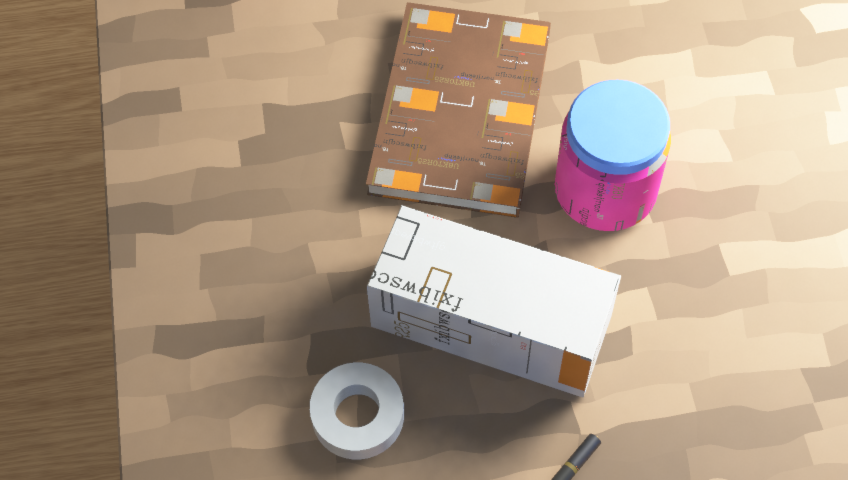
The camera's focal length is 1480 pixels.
Q: What distance is there between the box at (492, 300) and the battery at (578, 458)?
A: Best guess: 0.125 m.
Q: what's the real distance point (332, 425) to the book at (460, 110)
A: roughly 0.273 m
Q: need distance point (26, 465) to point (589, 8)
A: 1.176 m
Q: please estimate depth for the battery at (578, 458)
A: Roughly 1.018 m from the viewpoint.
Q: How far away from the viewer does the box at (492, 300) sit?
A: Looks like 1.009 m.
Q: How far away from the viewer does the book at (460, 110) sit?
A: Roughly 1.141 m.
